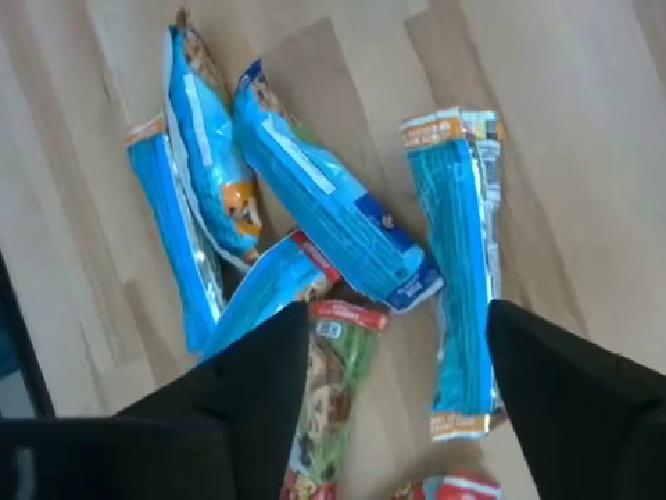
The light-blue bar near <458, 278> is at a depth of 0.174 metres.
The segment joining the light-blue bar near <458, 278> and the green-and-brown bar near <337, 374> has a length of 0.074 metres.
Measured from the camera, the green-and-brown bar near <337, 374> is 0.209 metres away.
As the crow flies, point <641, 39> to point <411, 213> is 0.110 metres.
